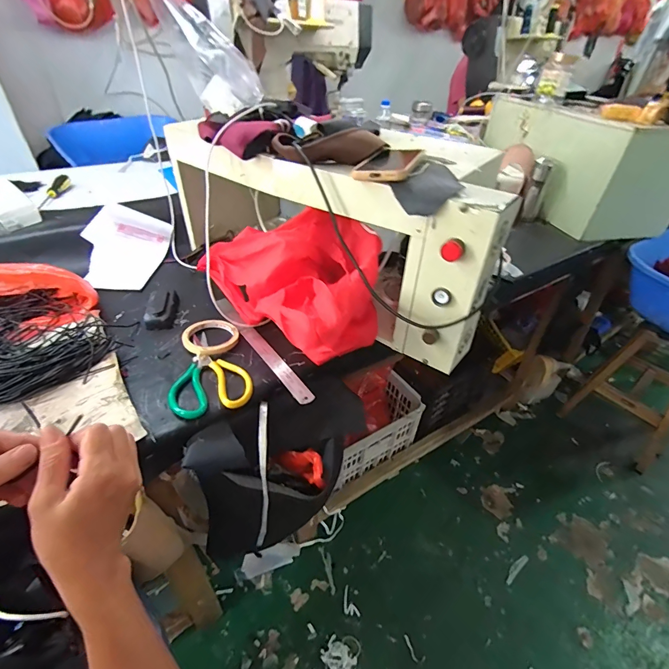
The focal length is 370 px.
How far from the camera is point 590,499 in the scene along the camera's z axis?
1.19 meters

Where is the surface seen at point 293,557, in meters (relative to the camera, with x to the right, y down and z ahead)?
(-0.111, 0.609, 1.018)

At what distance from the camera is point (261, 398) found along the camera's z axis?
0.59 m

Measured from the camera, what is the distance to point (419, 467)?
124.8 cm

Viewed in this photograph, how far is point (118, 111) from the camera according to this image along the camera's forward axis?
210.3 cm

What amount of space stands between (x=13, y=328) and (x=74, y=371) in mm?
167

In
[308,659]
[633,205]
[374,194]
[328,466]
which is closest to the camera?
[374,194]

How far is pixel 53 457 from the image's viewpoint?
289 millimetres

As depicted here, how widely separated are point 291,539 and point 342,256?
82.5 centimetres

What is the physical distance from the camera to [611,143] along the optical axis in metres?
0.92

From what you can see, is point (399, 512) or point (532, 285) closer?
point (532, 285)

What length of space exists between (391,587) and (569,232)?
1093 mm

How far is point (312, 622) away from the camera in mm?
919

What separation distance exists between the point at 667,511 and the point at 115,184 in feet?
6.62

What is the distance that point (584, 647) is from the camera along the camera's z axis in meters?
0.90

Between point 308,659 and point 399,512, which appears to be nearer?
point 308,659

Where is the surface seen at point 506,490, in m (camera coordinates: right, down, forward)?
(0.557, 0.504, 1.207)

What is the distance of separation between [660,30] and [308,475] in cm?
250.2

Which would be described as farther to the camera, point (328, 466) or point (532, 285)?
point (532, 285)

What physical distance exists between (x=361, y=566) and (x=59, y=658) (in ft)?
2.58

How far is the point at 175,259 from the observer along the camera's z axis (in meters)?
0.88

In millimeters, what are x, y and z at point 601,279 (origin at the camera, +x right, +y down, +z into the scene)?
(963, -199, 1346)

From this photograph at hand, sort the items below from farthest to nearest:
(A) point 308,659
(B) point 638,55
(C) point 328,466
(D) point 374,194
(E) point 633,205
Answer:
(B) point 638,55 → (E) point 633,205 → (A) point 308,659 → (C) point 328,466 → (D) point 374,194
